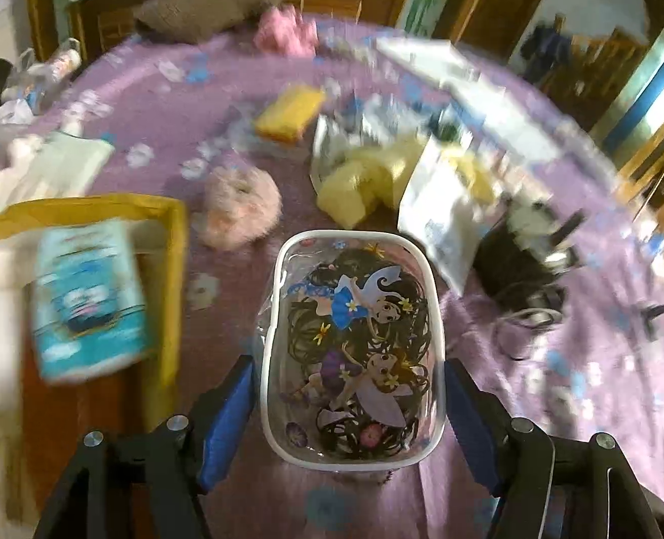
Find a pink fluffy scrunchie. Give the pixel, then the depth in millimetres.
column 241, row 205, 160 mm
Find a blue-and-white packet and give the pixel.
column 89, row 299
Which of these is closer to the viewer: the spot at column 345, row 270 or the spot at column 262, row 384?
the spot at column 262, row 384
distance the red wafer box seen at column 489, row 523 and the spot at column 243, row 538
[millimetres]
not in this picture
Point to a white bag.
column 439, row 218
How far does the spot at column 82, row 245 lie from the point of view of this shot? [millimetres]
108 mm
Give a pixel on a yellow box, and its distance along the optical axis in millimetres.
column 173, row 259, 123 mm
